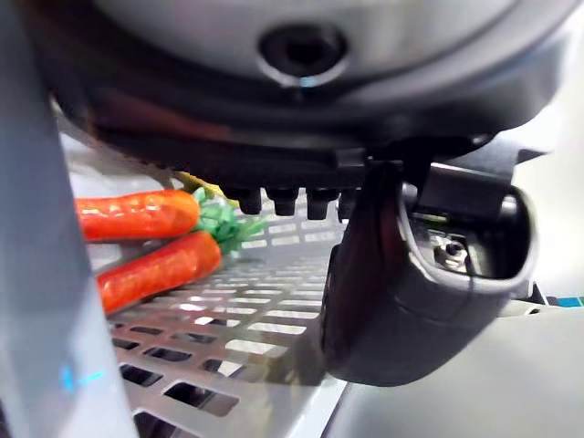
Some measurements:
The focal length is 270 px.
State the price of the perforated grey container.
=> Can't tell from the photo
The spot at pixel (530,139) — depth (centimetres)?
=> approximately 6.2 centimetres
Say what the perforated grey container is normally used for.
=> Holding or carrying items
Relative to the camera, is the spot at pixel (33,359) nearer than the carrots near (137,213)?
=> yes
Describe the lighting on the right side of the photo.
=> Very bright, washed out
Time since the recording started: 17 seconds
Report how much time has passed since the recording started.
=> 17 seconds have passed since the recording started.
